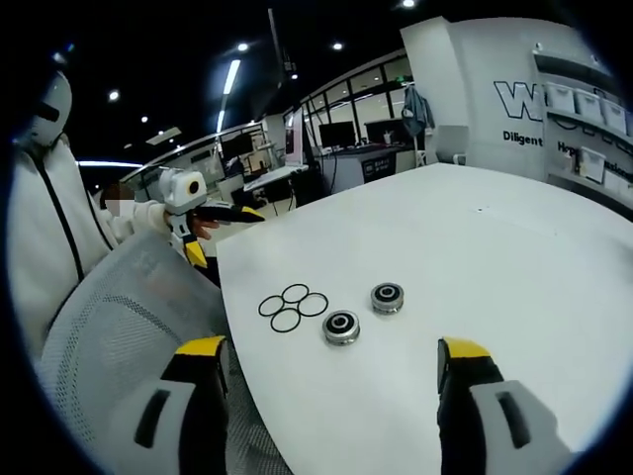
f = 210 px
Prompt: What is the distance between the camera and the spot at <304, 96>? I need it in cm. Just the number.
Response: 437.2

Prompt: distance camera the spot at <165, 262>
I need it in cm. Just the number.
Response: 26.3

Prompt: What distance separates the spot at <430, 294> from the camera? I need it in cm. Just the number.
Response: 24.9

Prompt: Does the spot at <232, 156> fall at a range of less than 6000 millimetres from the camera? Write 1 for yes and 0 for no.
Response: 1

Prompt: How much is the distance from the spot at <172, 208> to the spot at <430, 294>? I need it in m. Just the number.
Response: 0.423

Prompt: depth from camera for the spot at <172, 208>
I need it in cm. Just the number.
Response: 28.4

